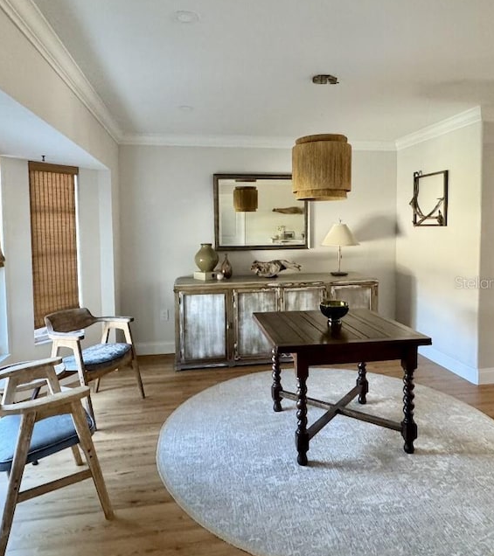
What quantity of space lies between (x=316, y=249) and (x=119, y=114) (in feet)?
8.40

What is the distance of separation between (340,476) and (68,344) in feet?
6.55

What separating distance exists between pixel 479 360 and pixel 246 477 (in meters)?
2.57

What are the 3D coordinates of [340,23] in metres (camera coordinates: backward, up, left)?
(-2.18, 1.26, -0.46)

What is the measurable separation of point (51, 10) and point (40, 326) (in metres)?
2.66

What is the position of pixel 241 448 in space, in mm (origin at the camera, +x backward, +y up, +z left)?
(-2718, -1070, 33)

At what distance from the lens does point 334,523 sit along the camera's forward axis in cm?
203

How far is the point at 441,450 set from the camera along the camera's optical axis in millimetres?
2664

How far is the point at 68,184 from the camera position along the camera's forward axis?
413cm

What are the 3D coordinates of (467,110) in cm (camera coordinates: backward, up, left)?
(-380, 145, -190)

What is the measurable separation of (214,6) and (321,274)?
3.37 metres

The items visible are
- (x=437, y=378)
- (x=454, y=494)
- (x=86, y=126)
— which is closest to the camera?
(x=454, y=494)

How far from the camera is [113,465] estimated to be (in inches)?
101

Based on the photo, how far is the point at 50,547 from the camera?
1891 mm

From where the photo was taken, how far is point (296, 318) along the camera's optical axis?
3181mm

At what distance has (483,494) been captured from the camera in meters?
2.24

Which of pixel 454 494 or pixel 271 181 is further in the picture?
pixel 271 181

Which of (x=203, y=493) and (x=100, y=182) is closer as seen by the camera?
(x=203, y=493)

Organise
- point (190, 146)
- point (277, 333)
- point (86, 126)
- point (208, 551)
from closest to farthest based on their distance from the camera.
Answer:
point (208, 551) → point (277, 333) → point (86, 126) → point (190, 146)

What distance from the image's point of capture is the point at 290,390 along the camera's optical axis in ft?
11.9

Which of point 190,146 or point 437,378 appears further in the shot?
point 190,146

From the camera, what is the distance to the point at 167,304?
487cm

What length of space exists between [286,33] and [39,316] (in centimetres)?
305
